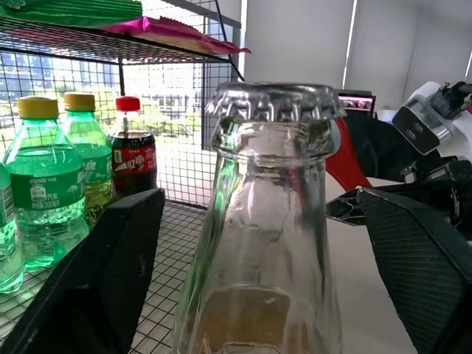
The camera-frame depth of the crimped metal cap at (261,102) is 3.2 in.
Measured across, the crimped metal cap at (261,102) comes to 0.4 in.
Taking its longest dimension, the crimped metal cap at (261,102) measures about 1.5 in.
